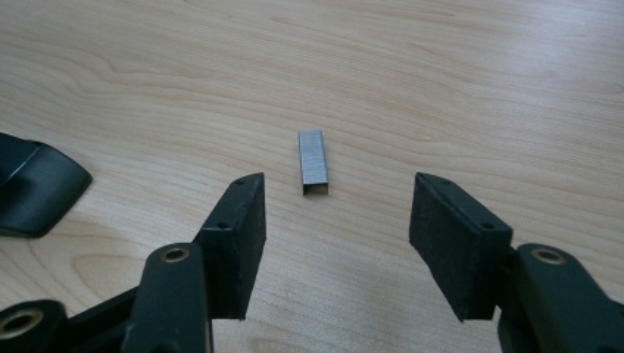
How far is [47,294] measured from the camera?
0.132 m

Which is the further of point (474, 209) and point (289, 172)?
point (289, 172)

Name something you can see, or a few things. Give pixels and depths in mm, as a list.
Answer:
- staples (314,163): 160 mm

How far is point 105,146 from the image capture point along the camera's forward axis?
0.597 feet

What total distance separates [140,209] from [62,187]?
0.041 meters

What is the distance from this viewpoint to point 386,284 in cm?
13.3

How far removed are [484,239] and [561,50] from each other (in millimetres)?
247

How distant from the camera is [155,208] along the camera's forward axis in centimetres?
15.7

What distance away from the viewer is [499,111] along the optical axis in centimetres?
19.6

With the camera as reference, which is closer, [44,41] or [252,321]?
[252,321]

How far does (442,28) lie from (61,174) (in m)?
0.275

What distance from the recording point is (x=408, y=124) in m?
0.190

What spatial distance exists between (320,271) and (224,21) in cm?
22.6

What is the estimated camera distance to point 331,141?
0.182m

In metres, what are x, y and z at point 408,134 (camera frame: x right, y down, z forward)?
(0.056, -0.024, 0.185)

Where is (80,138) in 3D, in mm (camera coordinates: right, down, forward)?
(-135, -22, 186)

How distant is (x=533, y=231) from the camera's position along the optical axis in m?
0.147

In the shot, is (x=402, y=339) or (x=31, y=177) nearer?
(x=402, y=339)
